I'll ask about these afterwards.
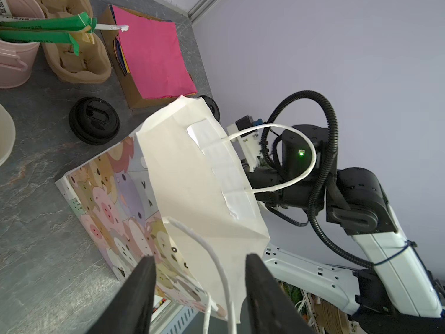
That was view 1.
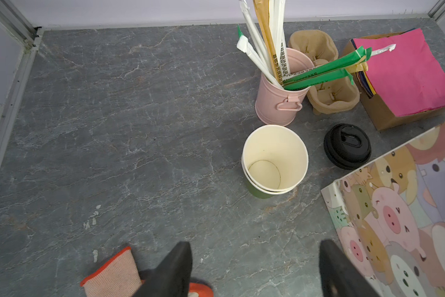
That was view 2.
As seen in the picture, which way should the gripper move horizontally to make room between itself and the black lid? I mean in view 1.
right
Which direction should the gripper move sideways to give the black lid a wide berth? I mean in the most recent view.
left
